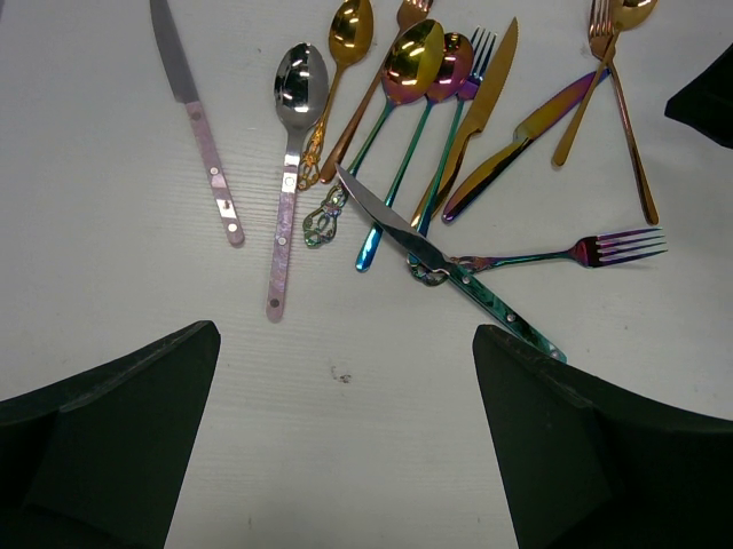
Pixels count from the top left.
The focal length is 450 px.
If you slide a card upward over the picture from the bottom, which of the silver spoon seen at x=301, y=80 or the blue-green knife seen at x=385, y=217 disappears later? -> the silver spoon
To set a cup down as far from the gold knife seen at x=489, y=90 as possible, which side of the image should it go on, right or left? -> left
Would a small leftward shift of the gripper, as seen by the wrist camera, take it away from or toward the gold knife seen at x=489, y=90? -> away from
